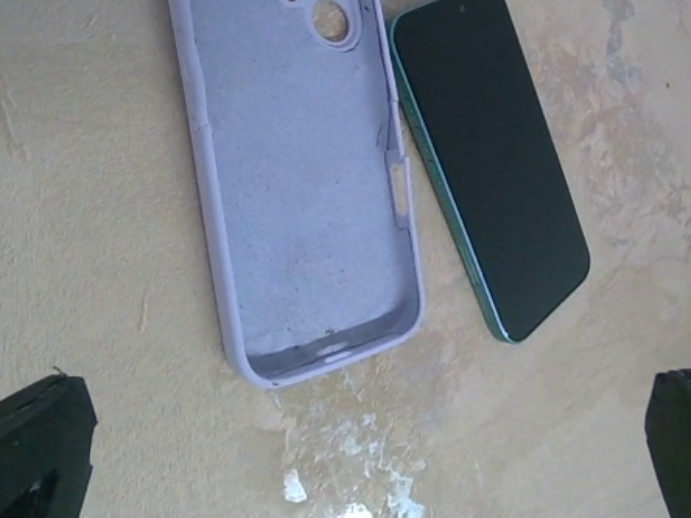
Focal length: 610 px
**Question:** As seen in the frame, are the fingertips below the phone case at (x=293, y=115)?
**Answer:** Yes.

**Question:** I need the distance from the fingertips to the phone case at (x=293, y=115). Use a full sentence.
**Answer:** The Euclidean distance from the gripper fingertips to the phone case at (x=293, y=115) is 12.8 cm.

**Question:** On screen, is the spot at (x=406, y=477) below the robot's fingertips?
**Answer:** Yes.

